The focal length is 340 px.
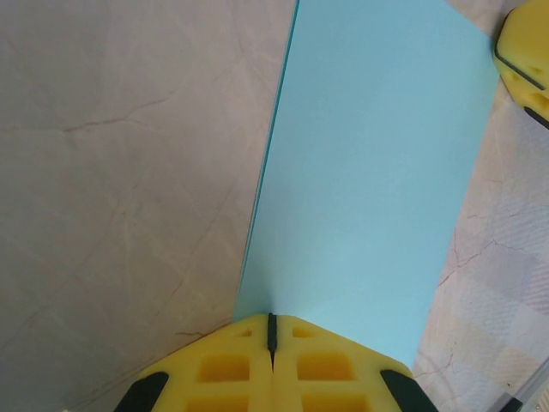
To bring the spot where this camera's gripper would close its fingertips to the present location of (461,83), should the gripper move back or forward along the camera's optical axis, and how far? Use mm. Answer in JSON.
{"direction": "forward", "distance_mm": 19}

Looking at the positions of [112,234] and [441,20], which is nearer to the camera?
[112,234]

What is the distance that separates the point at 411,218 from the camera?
0.12 m

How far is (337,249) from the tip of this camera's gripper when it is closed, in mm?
31

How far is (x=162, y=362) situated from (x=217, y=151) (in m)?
0.04

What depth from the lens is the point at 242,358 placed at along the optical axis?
7.0 cm

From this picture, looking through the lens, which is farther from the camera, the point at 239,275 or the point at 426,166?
the point at 426,166

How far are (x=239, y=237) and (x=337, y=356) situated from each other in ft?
0.11

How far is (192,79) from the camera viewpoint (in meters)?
0.06

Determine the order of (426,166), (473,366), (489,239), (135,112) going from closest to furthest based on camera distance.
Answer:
(135,112), (426,166), (489,239), (473,366)

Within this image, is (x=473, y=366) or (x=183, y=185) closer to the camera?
(x=183, y=185)

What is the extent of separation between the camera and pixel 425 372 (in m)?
0.19

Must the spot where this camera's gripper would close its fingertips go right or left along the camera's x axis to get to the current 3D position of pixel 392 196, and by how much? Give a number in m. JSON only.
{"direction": "right", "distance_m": 0.039}

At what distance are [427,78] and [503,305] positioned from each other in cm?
21.3

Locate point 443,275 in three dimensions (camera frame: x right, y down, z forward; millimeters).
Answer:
(81, 32, 156)

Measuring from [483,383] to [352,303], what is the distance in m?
0.26

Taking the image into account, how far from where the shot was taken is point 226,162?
0.07 metres

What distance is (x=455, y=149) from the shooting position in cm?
12.4

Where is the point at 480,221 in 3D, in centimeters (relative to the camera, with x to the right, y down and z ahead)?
(10.2, 0.7, 16.1)

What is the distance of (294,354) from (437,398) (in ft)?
0.68

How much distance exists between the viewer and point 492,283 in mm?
205

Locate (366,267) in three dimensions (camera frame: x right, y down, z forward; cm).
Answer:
(3.3, 2.0, 11.3)

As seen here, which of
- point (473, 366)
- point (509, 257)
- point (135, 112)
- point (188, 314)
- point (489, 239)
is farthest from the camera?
point (473, 366)

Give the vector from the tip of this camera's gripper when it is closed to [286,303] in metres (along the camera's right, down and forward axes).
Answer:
(0.004, -0.008, 0.003)

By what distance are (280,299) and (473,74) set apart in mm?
99

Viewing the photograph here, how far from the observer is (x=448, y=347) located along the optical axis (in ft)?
0.64

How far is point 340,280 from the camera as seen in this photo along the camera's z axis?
0.11m
